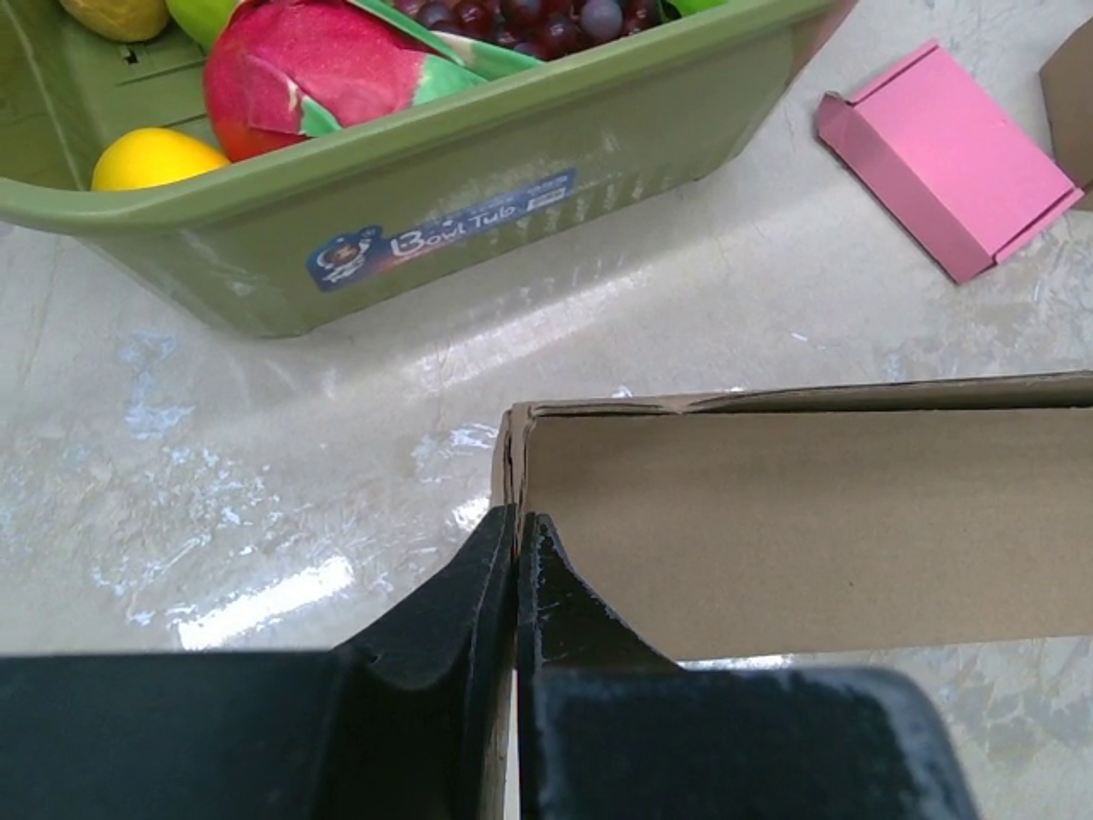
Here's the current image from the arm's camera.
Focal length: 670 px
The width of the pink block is 90 millimetres.
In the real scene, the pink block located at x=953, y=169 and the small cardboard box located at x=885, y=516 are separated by 313 millimetres, point to point.
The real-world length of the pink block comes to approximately 129 millimetres.
